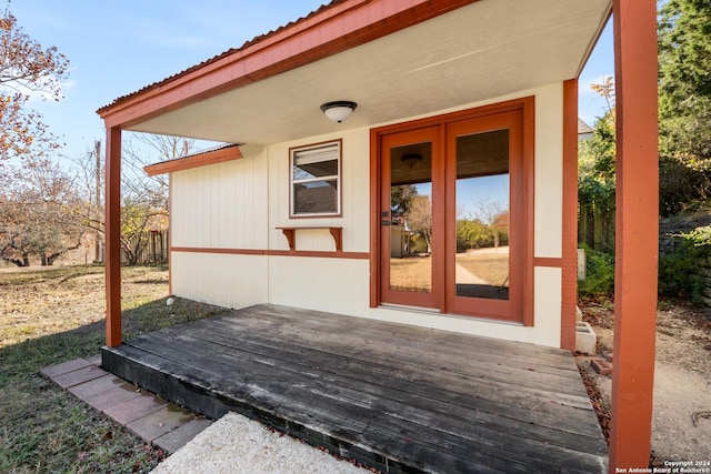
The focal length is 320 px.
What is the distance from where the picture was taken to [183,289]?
224 inches

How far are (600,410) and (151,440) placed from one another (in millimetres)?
2748

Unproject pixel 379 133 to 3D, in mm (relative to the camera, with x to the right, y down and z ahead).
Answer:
(268, -1159, 3551)

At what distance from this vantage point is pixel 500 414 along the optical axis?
1.67 metres

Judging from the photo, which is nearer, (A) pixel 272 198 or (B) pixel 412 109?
(B) pixel 412 109

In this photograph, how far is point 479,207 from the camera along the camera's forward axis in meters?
3.06

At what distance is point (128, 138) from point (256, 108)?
1187cm

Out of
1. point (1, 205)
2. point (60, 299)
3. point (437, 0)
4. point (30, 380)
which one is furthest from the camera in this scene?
point (1, 205)

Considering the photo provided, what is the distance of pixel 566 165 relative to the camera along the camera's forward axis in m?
2.61

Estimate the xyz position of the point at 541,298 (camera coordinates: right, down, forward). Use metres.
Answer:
(1.60, 0.52, 2.71)

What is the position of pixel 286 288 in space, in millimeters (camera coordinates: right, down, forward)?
(-941, 692, 4289)

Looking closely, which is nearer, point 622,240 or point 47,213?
point 622,240

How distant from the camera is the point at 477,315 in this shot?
302 cm

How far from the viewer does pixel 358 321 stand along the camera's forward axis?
3.48 m

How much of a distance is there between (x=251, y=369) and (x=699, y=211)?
680 centimetres

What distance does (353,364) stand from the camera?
2.33m

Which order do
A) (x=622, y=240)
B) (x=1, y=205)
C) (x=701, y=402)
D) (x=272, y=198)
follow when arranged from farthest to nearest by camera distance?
(x=1, y=205) > (x=272, y=198) > (x=701, y=402) > (x=622, y=240)

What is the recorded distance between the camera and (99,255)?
38.1 feet

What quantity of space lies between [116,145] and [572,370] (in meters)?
4.34

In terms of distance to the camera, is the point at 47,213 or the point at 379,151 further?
the point at 47,213

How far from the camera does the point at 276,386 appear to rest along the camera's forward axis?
2029mm

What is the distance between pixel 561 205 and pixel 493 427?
6.28 feet

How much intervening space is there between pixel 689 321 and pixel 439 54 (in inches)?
176
